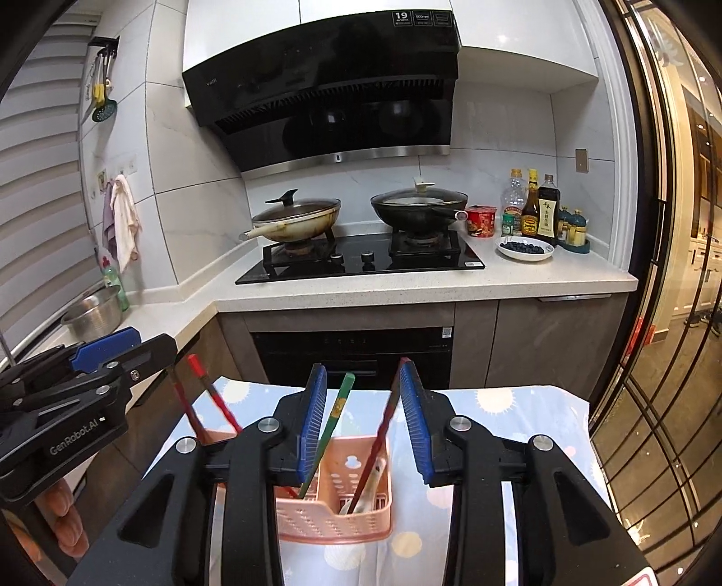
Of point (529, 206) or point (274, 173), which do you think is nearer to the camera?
point (529, 206)

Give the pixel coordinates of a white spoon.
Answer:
[368, 489]

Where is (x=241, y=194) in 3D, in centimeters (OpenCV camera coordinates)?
(-55.0, -49.3, 111.7)

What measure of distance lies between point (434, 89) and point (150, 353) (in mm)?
997

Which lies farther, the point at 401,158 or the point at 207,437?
the point at 401,158

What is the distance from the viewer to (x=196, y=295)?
79.5cm

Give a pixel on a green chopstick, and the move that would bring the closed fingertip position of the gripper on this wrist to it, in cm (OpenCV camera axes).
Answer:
[332,419], offset (-2.5, 5.6, 8.0)

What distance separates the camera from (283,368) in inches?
33.57

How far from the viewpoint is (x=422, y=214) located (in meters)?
0.772

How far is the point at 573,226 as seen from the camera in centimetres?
76.9

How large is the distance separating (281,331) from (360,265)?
0.301 meters

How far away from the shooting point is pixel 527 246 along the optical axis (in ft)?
2.579

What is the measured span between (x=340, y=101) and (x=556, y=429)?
107.0 cm

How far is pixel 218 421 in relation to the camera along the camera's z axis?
1.338ft

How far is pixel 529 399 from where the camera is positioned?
37.6 cm

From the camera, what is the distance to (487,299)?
648 millimetres

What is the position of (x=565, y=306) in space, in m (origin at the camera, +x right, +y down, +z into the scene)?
(0.570, 0.010, 0.637)

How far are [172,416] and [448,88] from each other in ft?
4.060

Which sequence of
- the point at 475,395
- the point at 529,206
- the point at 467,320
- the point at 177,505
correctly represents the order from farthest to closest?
the point at 529,206 → the point at 467,320 → the point at 475,395 → the point at 177,505
